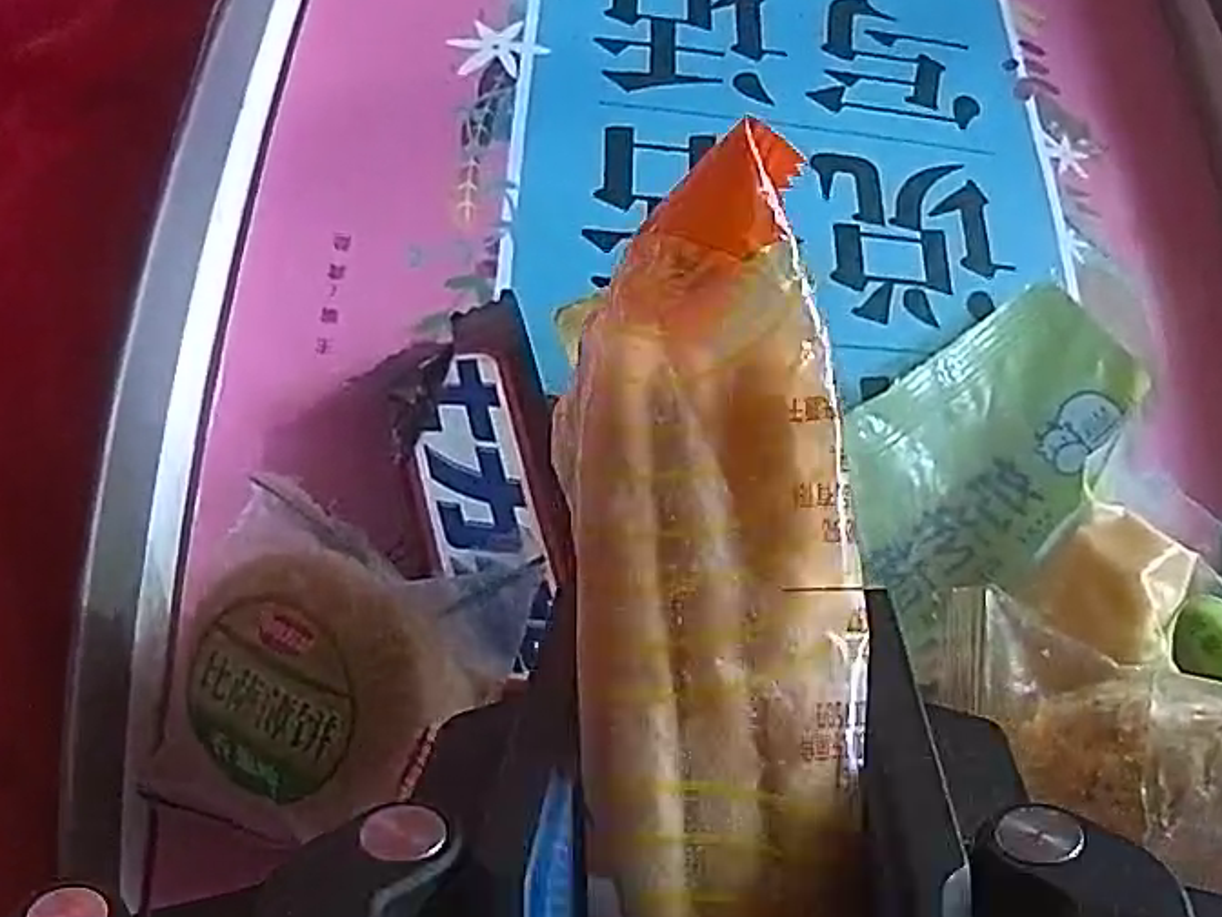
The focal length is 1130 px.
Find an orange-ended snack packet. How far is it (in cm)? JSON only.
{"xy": [721, 615], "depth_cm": 9.3}
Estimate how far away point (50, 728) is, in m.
0.14
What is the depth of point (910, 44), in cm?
24.7
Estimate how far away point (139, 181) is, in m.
0.20
